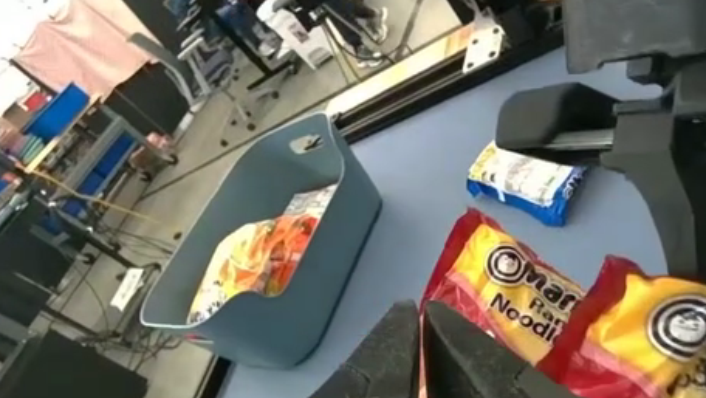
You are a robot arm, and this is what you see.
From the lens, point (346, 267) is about 20.9 in away.
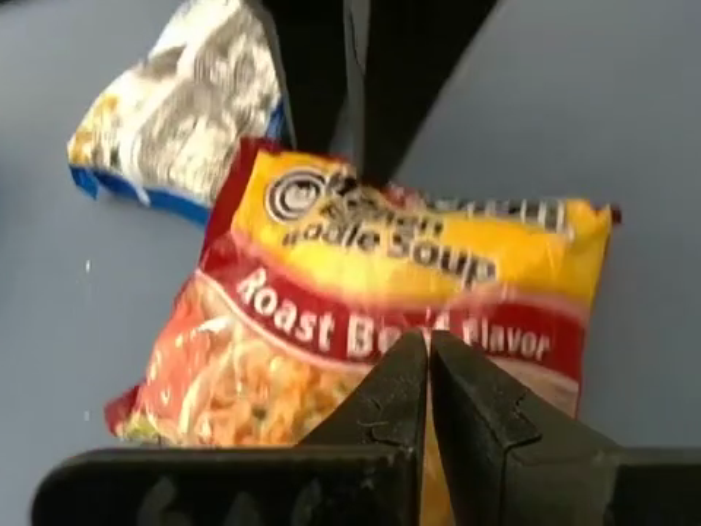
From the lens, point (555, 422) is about 2.4 in away.
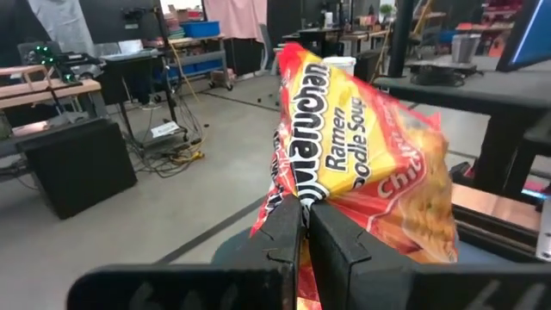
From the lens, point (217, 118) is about 149.0 in away.
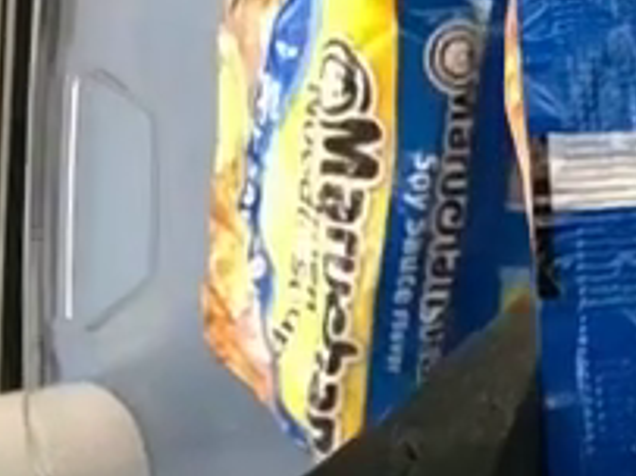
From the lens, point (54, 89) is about 20.5 in away.
